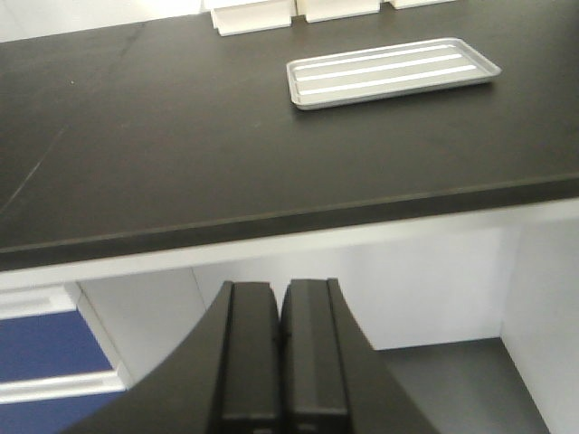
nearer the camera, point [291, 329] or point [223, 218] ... Point [291, 329].
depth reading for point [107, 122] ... 57.5 cm.
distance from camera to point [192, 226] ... 37.7 cm.
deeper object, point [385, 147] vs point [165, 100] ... Point [165, 100].
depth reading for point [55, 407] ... 58.6 cm.
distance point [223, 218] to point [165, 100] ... 29.7 cm.
